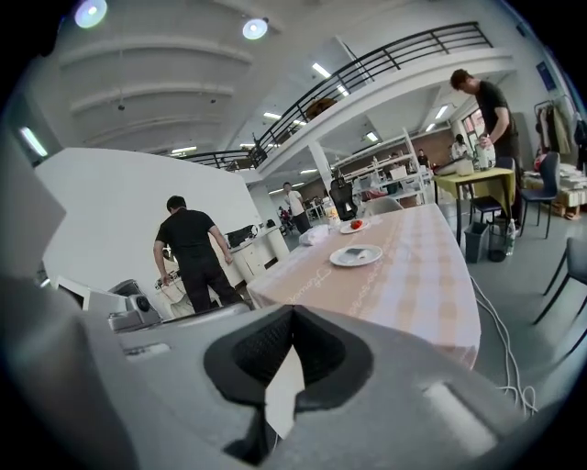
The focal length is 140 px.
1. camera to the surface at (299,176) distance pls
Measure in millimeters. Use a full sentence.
Looking through the camera, the surface at (299,176) is about 5553 millimeters away.
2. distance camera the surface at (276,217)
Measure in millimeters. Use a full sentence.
The distance between the lens and the surface at (276,217) is 5840 millimeters.
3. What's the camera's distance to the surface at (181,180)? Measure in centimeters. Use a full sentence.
The surface at (181,180) appears at a camera distance of 181.4 centimeters.
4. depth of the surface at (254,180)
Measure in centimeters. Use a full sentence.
Seen from the camera, the surface at (254,180) lies at a depth of 436.2 centimeters.
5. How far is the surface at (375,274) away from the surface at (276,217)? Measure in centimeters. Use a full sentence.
Measured in 3D, the distance from the surface at (375,274) to the surface at (276,217) is 568.9 centimeters.
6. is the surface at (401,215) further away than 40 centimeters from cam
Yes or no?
yes
